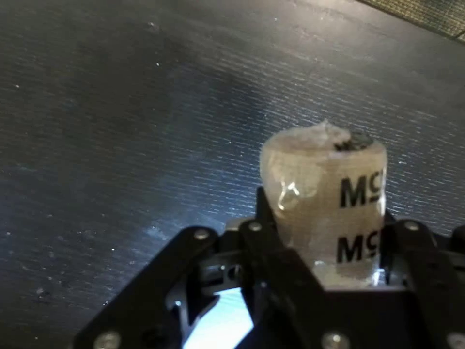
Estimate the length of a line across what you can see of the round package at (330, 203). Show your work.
Physical size ≈ 4.6 cm
Edges: (268, 201), (385, 206)
Size in pixels = √((385 − 268)² + (206 − 201)²) = 117 px
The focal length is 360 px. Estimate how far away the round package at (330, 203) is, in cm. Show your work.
Distance from the camera = focal length × physical size / size in pixels = 360 × 4.6 / 117 = 14.2 cm
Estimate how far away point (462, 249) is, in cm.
11.7
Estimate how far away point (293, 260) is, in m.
0.099
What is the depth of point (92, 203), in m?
0.287
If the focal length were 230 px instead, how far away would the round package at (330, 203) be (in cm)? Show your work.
Distance from the camera = focal length × physical size / size in pixels = 230 × 4.6 / 117 = 9.0 cm
